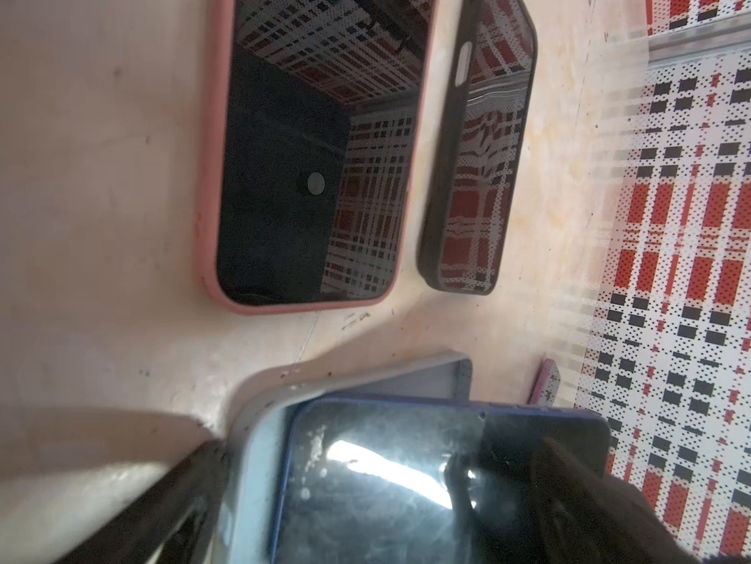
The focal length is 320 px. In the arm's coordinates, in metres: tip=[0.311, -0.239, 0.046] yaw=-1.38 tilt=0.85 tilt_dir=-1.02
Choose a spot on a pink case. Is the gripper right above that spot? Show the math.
Pink case: pixel (216, 38)
Spot straight below the gripper: (330, 431)
Offset right in the image ≈ -0.026 m
Offset up in the image ≈ 0.105 m
Image right, in the arm's axes = (cos(yaw), sin(yaw)) = (cos(-1.38), sin(-1.38)) = (0.190, -0.982)
Image up, in the arm's axes = (-sin(yaw), cos(yaw)) = (0.982, 0.190)
Move = offset right × image right + offset up × image up = -0.026 × (0.190, -0.982) + 0.105 × (0.982, 0.190) = (0.098, 0.045) m
New position = tip + move = (0.311, -0.239) + (0.098, 0.045) = (0.409, -0.194) m
Length of the move = √(0.098² + 0.045²) = 0.108 m
Lined up (within 0.02 m)? 0.108 ≥ 0.02, so no
